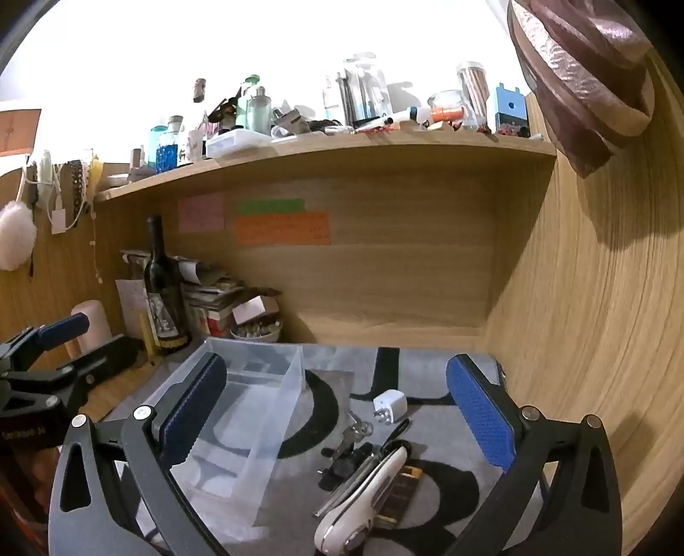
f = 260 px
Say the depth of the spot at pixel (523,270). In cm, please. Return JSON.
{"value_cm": 30.5}
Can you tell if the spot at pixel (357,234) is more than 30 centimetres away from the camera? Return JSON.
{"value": true}
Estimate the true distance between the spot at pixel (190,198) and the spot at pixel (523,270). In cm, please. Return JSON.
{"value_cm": 68.1}
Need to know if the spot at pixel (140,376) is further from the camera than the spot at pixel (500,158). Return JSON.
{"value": true}
